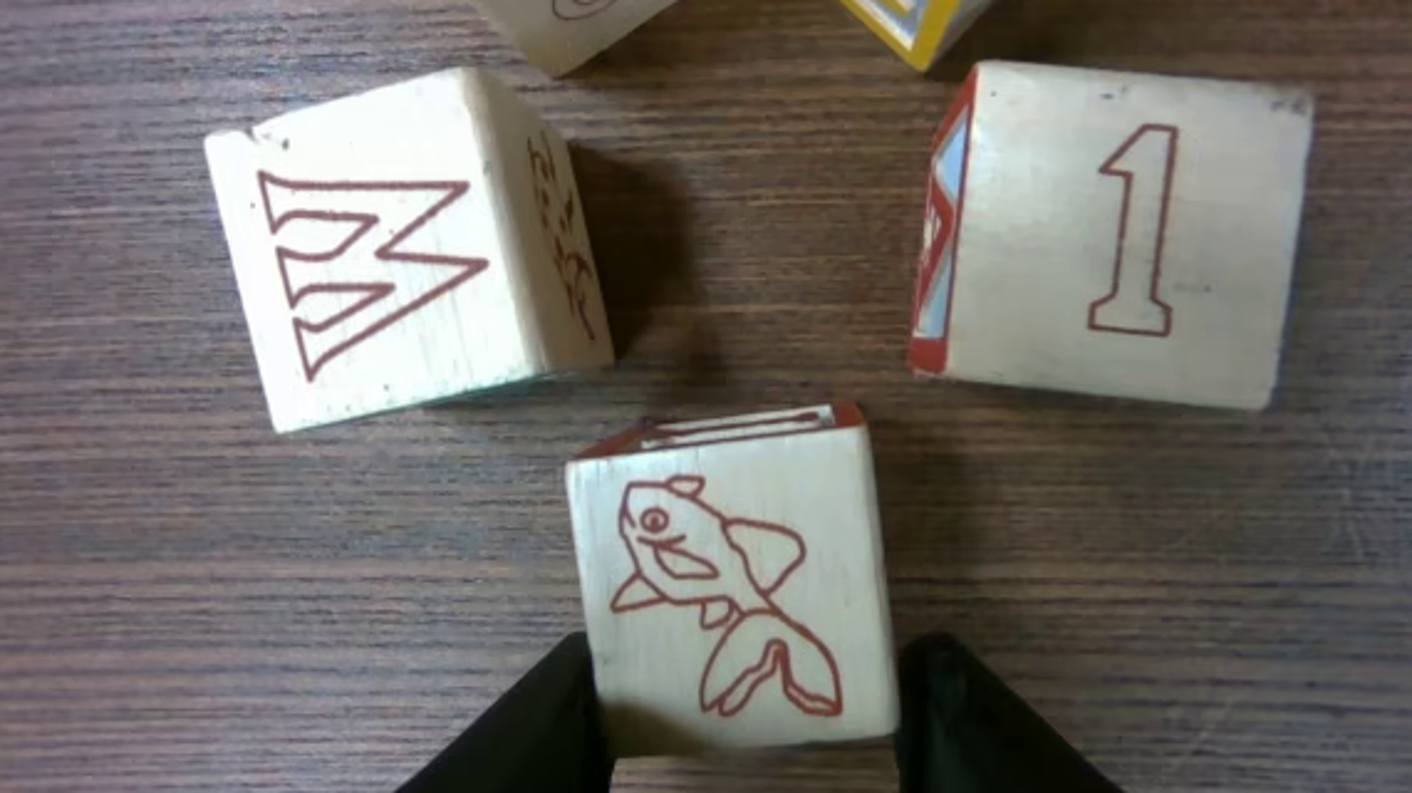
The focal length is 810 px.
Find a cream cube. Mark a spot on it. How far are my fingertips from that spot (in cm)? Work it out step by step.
Where the fingertips would meet: pixel (758, 676), depth ≈ 9.5 cm
Cream cube: pixel (400, 192), depth ≈ 7.6 cm
Ahead = object depth − fingertip depth = 7.6 − 9.5 = -1.9 cm
Right of the fingertips ≈ -3.4 cm
Down from the fingertips ≈ -5.3 cm
Total distance = √(ahead² + right² + down²) = √((-1.9)² + (-3.4)² + (-5.3)²) = 6.6 cm
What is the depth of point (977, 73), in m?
0.073
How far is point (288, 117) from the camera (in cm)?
7.7
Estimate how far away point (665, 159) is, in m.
0.105
